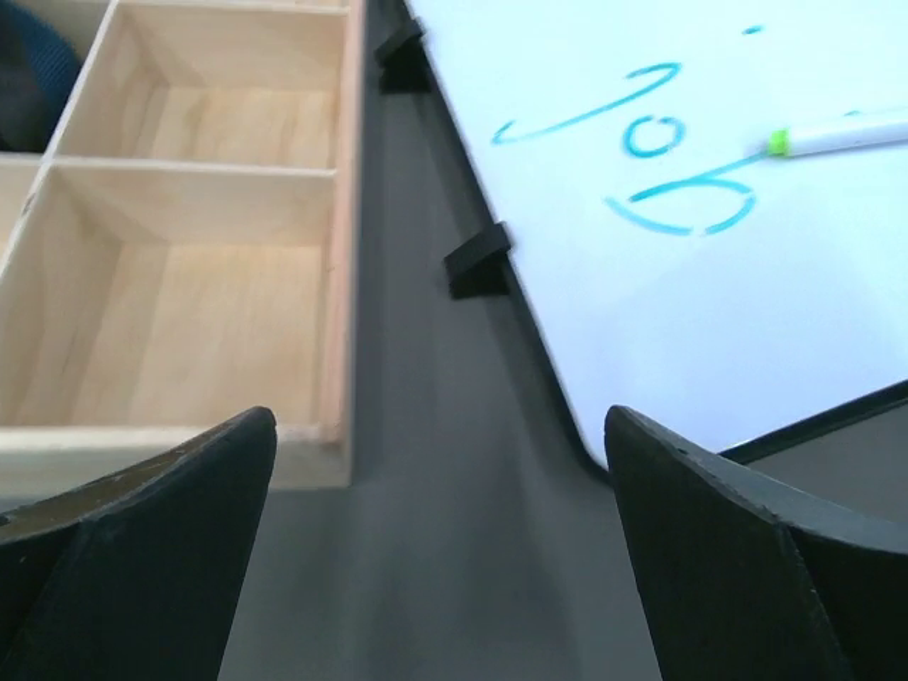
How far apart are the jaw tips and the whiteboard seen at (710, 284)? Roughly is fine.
It measures 11 cm.

